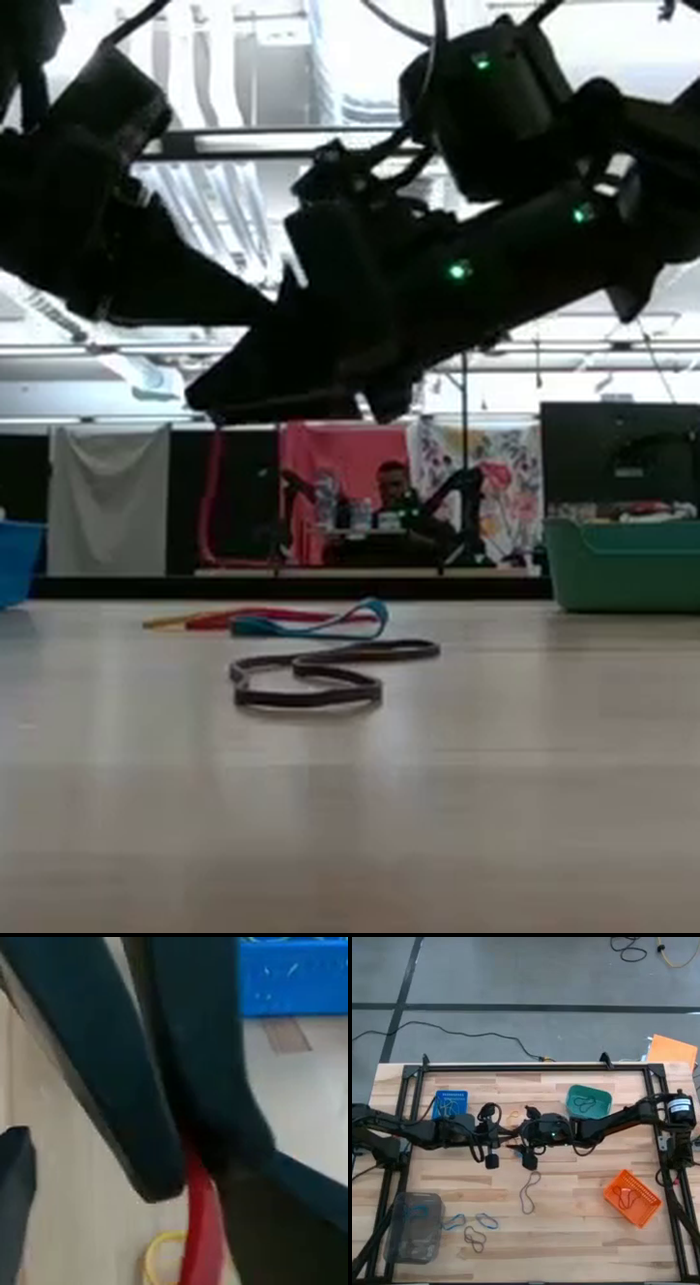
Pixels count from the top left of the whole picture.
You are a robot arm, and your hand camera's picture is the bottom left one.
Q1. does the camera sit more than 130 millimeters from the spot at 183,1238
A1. yes

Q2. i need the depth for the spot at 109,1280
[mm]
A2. 202 millimeters

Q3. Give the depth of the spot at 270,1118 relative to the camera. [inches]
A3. 10.5 inches

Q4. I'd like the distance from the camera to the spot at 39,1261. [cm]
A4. 20.1 centimeters

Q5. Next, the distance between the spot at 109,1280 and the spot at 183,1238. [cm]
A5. 3.4 centimeters

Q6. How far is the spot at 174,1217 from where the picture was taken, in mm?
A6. 223 millimeters

